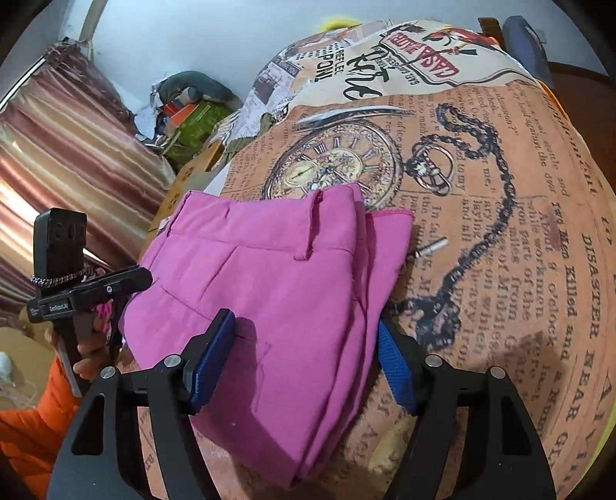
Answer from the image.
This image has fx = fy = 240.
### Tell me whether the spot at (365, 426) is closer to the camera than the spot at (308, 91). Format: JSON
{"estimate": true}

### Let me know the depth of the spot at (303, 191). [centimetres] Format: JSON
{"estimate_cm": 20.4}

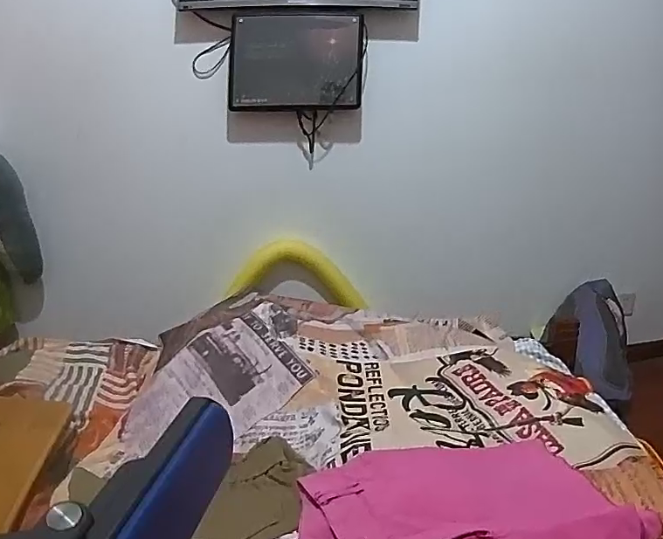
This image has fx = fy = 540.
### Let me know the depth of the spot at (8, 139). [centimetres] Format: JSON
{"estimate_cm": 156.5}

